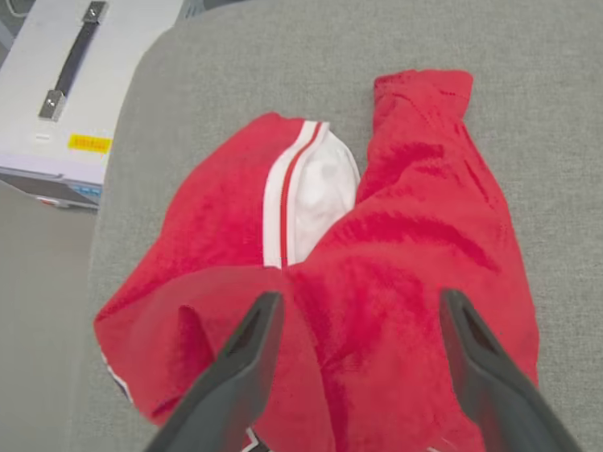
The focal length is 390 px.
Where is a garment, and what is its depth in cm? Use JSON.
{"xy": [361, 421], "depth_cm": 14.4}
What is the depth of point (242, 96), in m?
0.268
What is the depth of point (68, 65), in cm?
52.8
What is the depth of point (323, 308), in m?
0.157
